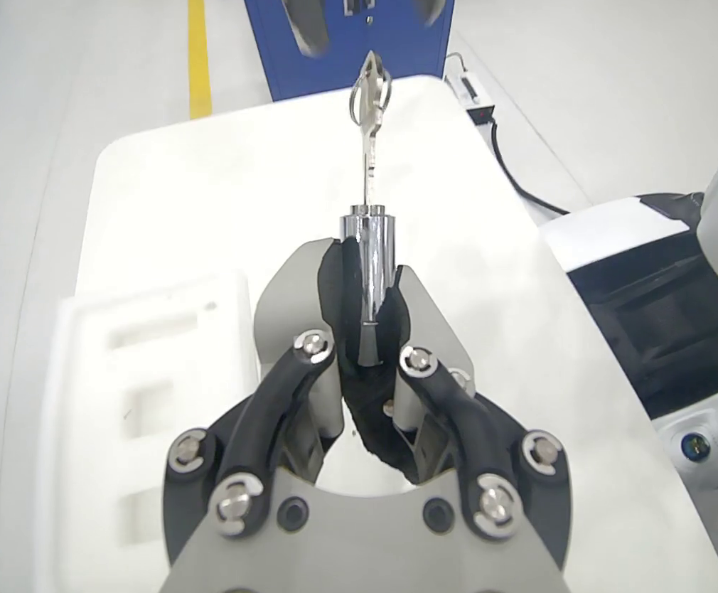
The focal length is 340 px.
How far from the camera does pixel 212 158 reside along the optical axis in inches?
20.34

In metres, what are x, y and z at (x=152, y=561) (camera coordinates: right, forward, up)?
(-0.170, 0.281, -0.219)

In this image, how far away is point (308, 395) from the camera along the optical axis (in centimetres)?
8.3

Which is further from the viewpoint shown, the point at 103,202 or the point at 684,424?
the point at 684,424

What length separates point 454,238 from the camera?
43.2cm

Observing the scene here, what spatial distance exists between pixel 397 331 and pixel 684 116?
6.889 feet

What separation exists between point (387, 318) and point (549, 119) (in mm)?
1696

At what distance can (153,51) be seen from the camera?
1.680 m

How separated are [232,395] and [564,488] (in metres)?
0.318

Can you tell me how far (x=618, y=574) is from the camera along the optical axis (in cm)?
27.8

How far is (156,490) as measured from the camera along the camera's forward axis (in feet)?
1.005

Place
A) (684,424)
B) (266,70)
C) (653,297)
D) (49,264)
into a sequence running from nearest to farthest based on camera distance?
(684,424) < (653,297) < (266,70) < (49,264)

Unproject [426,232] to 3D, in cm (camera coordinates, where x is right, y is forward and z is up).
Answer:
(8.9, 44.0, 8.4)

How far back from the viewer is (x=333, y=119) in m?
0.538

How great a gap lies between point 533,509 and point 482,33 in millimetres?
2259

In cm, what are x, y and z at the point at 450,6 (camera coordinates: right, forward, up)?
(28.0, 95.0, 89.4)

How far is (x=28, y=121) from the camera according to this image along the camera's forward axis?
1509mm

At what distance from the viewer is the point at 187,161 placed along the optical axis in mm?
516

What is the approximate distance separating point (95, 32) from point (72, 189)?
4.233 ft

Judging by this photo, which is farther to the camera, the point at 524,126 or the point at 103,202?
the point at 524,126

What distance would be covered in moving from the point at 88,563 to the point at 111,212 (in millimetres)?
421

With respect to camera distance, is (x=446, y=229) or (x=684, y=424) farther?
(x=684, y=424)

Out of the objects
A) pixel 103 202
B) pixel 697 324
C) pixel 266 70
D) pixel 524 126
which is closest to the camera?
pixel 103 202
